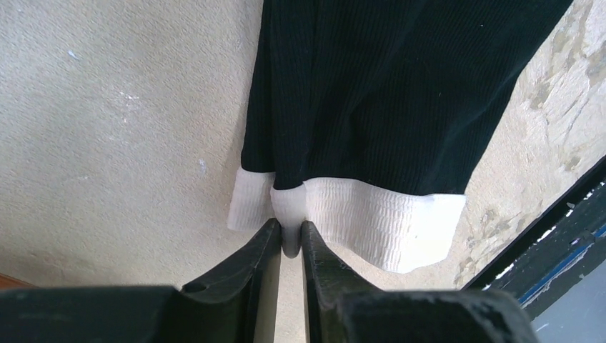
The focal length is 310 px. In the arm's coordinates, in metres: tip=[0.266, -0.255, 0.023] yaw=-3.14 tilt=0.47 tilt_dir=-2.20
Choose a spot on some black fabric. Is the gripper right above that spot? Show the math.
Black fabric: pixel (386, 75)
Where the gripper would land: (284, 207)
Gap right in the picture ~ 0.043 m
Gap up in the picture ~ 0.067 m
Picture right, in the arm's axes = (cos(yaw), sin(yaw)) = (cos(-3.14), sin(-3.14)) = (-1.000, -0.002)
Picture up, in the arm's axes = (-sin(yaw), cos(yaw)) = (0.002, -1.000)
Move = gap right * picture right + gap up * picture up = 0.043 * (-1.000, -0.002) + 0.067 * (0.002, -1.000) = (-0.043, -0.067) m
Target = tip + move = (0.266, -0.255) + (-0.043, -0.067) = (0.223, -0.322) m
Distance to move = sqrt((-0.043)**2 + (-0.067)**2) = 0.080 m
Lined up (within 0.02 m)? 0.080 >= 0.02, so no
